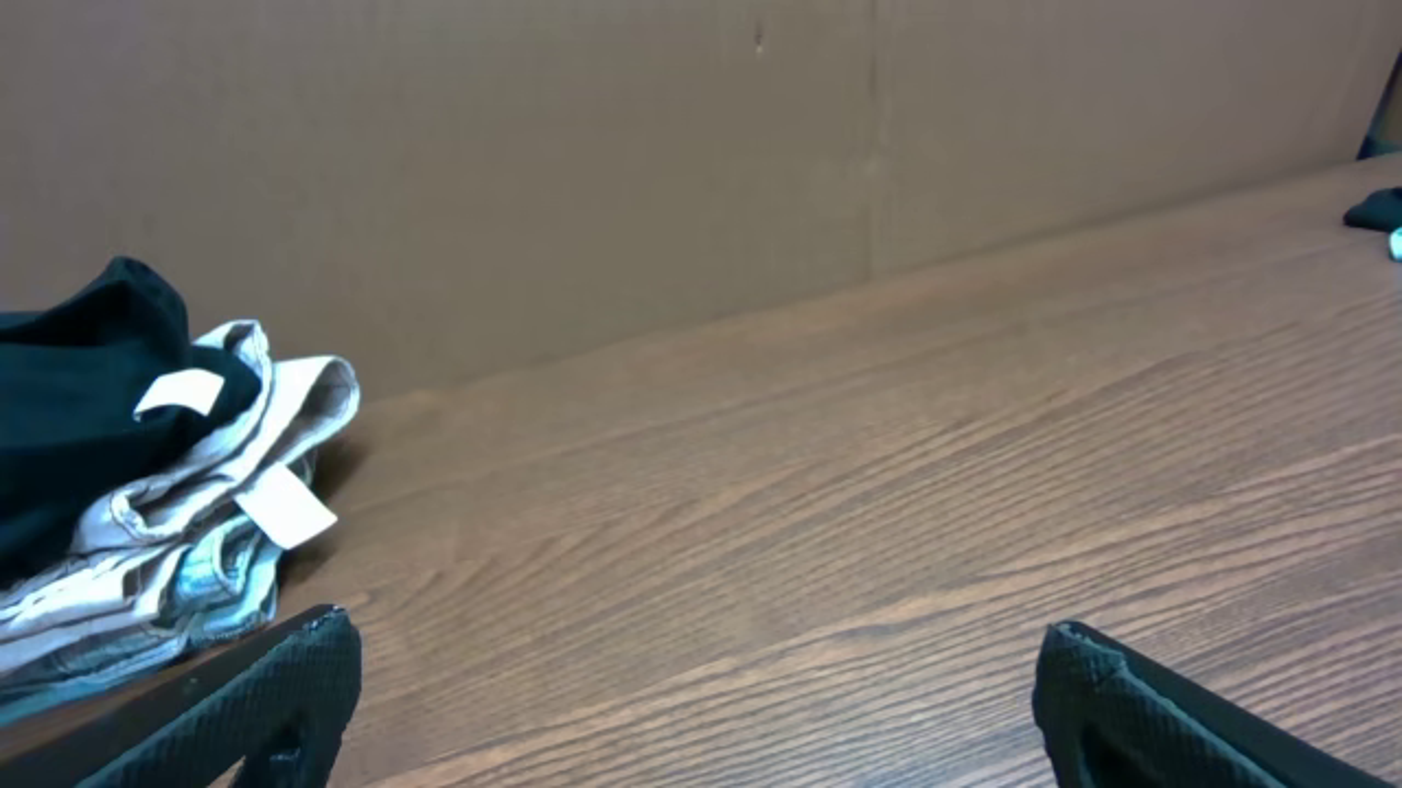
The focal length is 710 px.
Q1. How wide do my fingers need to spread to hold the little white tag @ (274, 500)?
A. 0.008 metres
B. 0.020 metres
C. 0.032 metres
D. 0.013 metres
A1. C.

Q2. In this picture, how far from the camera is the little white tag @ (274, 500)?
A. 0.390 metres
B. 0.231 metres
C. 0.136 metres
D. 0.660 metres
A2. A.

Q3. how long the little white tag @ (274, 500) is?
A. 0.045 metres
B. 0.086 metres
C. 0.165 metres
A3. A.

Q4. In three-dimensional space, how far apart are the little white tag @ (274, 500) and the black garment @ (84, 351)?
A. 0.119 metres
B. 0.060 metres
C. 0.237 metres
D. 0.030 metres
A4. A.

